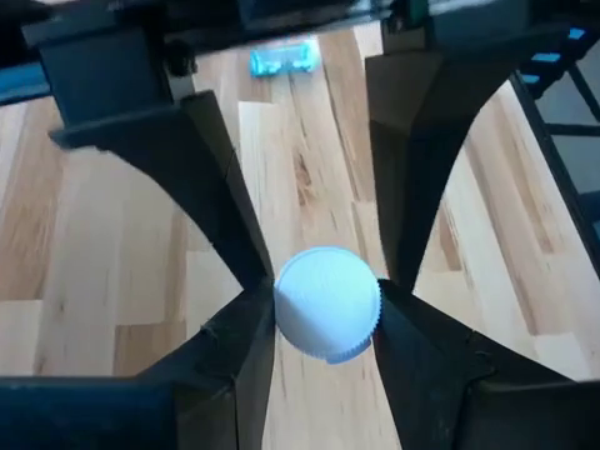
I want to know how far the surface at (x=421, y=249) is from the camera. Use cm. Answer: 12.9cm
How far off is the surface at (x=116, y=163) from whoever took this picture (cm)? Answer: 30.2cm
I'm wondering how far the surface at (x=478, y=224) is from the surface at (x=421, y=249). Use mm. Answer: 259mm
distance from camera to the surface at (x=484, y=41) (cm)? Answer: 9.3cm
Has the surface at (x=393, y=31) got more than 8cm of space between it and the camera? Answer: Yes
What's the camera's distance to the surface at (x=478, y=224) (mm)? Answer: 359mm
